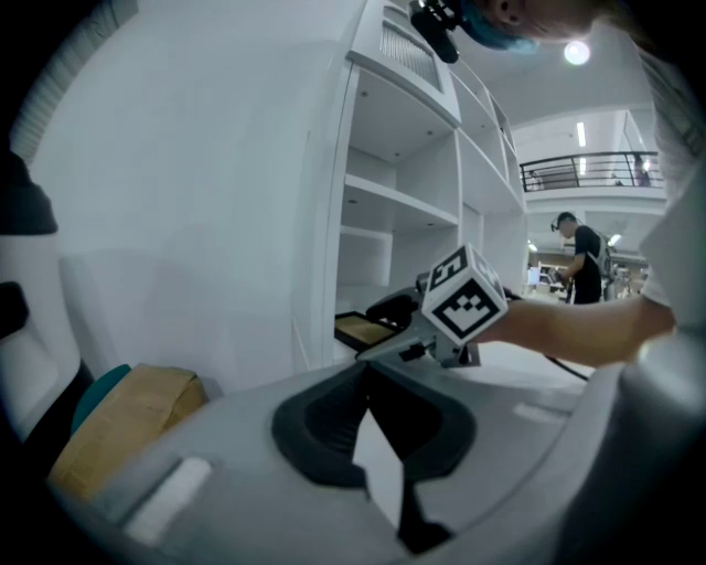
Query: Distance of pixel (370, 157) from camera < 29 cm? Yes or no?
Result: no
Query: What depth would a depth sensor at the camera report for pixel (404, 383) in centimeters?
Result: Looks like 7.6 cm.
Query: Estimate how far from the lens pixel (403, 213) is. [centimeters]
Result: Pixel (403, 213) sits about 29.6 cm away.
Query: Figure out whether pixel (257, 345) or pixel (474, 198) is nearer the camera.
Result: The nearer one is pixel (257, 345).
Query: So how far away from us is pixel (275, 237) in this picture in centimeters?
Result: The camera is 38.8 cm from pixel (275, 237).
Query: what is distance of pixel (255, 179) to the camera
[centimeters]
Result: About 34.0 cm from the camera.
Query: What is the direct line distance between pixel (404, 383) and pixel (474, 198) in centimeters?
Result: Roughly 92.0 cm.
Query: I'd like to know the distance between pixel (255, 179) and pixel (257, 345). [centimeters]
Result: I get 43.9 cm.
